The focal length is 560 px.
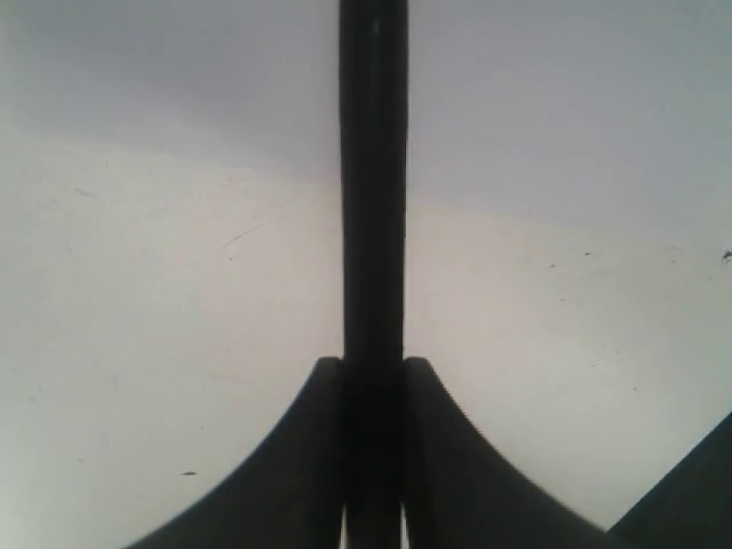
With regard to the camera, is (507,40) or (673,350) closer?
(507,40)

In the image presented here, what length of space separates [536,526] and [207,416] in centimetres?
15.1

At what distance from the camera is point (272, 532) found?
0.201ft

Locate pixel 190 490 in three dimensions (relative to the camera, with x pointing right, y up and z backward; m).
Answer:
(-0.064, -0.089, -0.209)

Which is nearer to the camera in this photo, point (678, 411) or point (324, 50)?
point (324, 50)

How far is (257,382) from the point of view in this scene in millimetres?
190

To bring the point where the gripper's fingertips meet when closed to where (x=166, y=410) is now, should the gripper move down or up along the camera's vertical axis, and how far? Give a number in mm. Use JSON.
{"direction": "down", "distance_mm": 22}

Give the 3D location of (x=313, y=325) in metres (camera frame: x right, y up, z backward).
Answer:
(-0.017, -0.025, -0.184)

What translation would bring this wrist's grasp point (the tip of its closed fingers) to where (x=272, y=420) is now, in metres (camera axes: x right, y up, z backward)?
(-0.034, -0.029, -0.081)

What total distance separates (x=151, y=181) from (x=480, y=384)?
13.8cm

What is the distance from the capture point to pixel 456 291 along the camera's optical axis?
0.620 ft

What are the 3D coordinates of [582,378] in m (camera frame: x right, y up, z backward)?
(0.086, -0.051, -0.224)

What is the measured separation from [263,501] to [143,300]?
11.2cm

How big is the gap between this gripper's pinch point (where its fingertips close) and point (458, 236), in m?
0.074

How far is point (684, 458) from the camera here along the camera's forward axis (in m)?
0.266

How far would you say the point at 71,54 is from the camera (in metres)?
0.131

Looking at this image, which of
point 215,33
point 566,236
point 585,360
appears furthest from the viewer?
point 585,360

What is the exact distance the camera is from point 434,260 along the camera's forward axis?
18.1 centimetres

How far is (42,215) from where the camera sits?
14.7 cm

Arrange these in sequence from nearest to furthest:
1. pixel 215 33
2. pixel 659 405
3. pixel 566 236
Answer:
pixel 215 33 → pixel 566 236 → pixel 659 405

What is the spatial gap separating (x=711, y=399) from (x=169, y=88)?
0.251m

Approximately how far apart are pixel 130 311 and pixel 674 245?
0.595ft

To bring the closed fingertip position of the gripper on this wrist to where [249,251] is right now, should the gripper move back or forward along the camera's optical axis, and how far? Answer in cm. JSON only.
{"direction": "forward", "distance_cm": 4.6}

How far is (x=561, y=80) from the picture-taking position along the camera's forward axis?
0.525 feet

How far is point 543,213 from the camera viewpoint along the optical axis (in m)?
0.181

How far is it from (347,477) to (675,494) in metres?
0.238

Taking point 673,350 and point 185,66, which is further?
point 673,350
